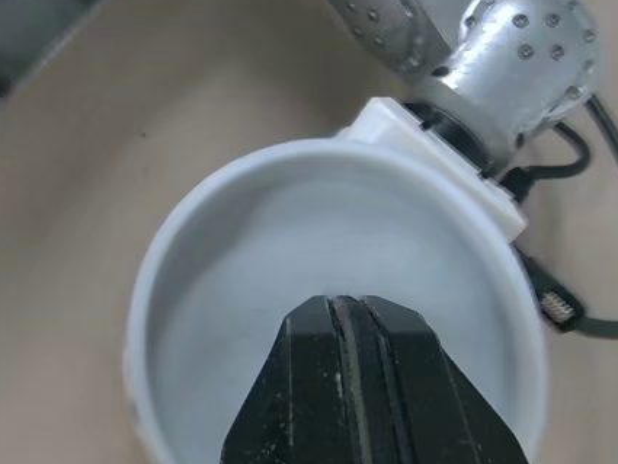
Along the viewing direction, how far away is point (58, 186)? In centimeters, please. 22.5 centimeters
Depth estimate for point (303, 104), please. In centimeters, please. 25.9 centimeters
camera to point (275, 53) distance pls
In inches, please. 10.4 inches
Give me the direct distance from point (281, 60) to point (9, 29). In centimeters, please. 18.6 centimeters
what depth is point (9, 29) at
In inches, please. 13.3 inches
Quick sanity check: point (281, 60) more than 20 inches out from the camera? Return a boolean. False
